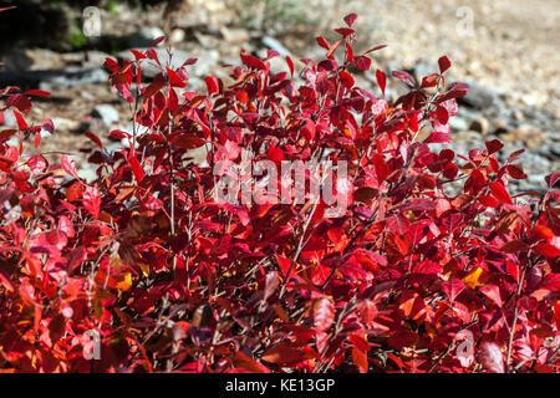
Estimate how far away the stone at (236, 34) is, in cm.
609.4
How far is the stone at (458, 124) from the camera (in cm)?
477.7
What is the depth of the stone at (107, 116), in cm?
388.5
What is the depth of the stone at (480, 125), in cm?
471.1
